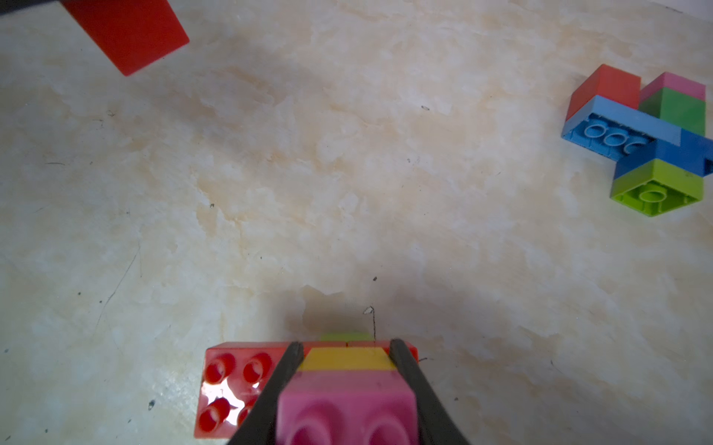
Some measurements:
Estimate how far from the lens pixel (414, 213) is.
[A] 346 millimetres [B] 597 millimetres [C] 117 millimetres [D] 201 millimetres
D
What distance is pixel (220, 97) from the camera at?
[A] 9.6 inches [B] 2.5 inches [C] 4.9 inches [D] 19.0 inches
A
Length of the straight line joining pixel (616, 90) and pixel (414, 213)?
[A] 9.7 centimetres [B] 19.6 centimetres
B
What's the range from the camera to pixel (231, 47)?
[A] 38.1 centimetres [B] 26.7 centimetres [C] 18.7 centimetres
B
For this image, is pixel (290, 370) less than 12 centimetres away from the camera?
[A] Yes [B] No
A
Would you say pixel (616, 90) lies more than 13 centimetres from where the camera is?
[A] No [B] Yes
B
